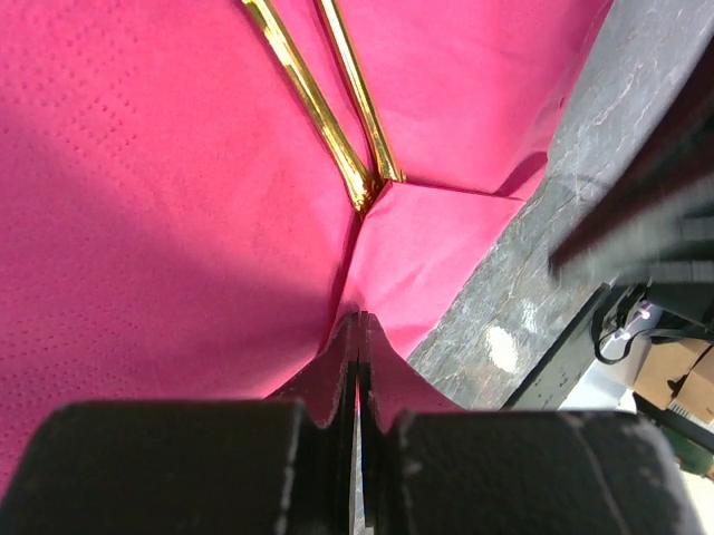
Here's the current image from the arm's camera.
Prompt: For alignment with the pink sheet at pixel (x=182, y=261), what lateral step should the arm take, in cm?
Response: Looks like 3.9 centimetres left.

